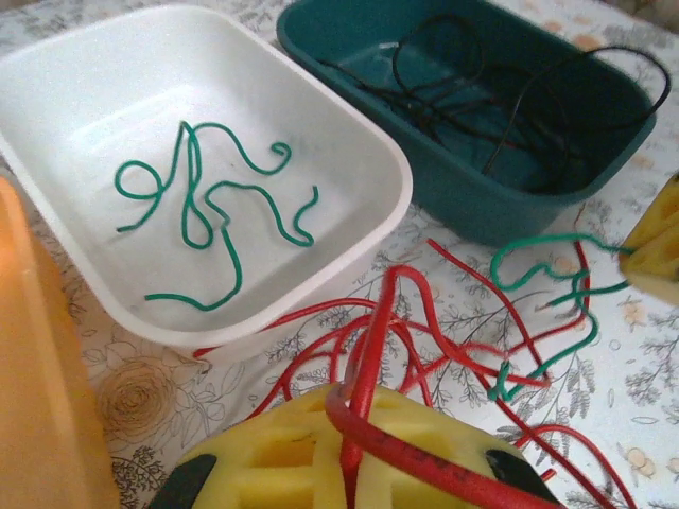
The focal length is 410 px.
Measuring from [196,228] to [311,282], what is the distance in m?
0.121

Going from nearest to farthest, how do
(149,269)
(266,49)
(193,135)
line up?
(149,269)
(266,49)
(193,135)

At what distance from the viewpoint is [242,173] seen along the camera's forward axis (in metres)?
0.290

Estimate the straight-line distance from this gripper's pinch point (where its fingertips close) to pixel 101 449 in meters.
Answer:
0.143

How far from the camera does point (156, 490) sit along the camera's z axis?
18.7 cm

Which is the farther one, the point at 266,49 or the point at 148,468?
the point at 266,49

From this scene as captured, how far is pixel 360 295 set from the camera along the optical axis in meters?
0.248

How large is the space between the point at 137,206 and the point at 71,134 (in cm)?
7.8

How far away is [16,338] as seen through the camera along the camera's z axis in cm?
21.5

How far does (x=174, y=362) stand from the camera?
22.0cm

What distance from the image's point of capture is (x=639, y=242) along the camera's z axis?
15.5cm

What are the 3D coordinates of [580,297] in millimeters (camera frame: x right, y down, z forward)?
(149, 26, 257)

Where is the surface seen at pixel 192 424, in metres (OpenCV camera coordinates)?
(-0.075, 0.084, 0.204)

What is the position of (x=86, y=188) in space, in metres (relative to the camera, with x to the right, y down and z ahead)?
(-0.171, -0.045, 0.272)

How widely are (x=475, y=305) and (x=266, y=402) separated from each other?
13.3 centimetres

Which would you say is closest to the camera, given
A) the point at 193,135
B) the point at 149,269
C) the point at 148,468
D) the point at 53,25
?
the point at 148,468

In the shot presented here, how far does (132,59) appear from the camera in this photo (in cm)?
29.0

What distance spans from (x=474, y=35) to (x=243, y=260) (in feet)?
0.859

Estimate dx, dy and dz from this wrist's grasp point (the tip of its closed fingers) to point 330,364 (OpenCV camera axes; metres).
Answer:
(-0.009, 0.025, 0.130)

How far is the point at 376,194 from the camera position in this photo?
247mm

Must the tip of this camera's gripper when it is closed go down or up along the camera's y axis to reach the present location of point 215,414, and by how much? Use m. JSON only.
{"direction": "down", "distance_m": 0.046}

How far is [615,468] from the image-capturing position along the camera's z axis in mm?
205

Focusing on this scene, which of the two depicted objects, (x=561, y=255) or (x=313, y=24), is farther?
(x=313, y=24)

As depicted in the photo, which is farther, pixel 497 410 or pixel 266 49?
pixel 266 49

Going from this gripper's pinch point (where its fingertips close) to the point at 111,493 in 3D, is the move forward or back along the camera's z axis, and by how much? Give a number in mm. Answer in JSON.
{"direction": "forward", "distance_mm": 75}

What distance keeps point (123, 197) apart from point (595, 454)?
0.313 m
